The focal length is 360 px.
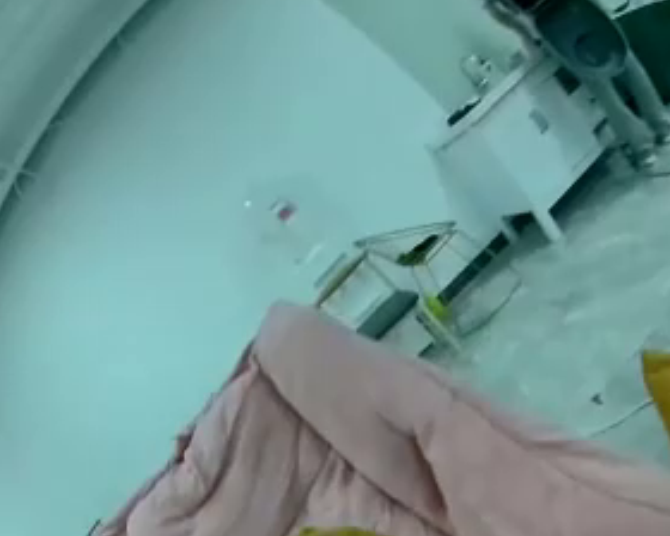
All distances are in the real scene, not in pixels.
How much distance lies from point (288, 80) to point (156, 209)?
1.079 metres

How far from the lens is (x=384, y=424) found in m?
0.430

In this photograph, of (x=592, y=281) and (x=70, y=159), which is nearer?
(x=592, y=281)

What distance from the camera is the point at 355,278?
6.432 ft

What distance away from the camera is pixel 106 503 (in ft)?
6.625

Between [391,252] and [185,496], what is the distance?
1759 mm

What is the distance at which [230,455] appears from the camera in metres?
0.480

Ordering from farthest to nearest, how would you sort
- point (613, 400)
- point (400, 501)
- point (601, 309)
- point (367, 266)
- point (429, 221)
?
1. point (429, 221)
2. point (367, 266)
3. point (601, 309)
4. point (613, 400)
5. point (400, 501)

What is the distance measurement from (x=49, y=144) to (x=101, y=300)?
1.109 meters

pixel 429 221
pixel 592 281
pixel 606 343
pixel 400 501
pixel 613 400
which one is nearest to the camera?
pixel 400 501

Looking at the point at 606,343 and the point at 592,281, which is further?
the point at 592,281

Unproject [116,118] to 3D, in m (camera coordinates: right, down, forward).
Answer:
(-1.297, -1.005, 2.065)

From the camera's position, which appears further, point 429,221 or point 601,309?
point 429,221

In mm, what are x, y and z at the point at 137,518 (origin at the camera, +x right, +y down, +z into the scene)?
(-334, 396, 441)

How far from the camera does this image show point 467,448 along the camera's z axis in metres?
0.348

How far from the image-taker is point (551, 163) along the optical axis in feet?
6.061

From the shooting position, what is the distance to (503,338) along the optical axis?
155.0 centimetres

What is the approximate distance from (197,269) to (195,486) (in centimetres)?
180.3

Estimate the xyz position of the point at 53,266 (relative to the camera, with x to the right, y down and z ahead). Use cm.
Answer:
(-182.0, -12.8, 202.5)

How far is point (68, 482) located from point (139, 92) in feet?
9.288

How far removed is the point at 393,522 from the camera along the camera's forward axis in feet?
1.350

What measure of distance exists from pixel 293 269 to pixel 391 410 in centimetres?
174.5

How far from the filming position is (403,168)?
7.320 ft
